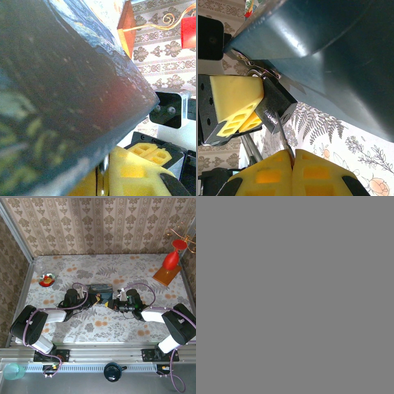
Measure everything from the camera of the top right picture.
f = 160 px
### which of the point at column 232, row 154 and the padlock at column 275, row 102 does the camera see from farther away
The point at column 232, row 154

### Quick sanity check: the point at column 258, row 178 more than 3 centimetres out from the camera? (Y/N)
Y

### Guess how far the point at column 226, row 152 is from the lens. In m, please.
Approx. 0.700 metres

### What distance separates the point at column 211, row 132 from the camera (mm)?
Approx. 116 millimetres

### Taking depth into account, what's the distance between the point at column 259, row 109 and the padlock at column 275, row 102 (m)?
Approx. 0.016 metres

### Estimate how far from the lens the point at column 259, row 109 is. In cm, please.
Approx. 11.7 centimetres

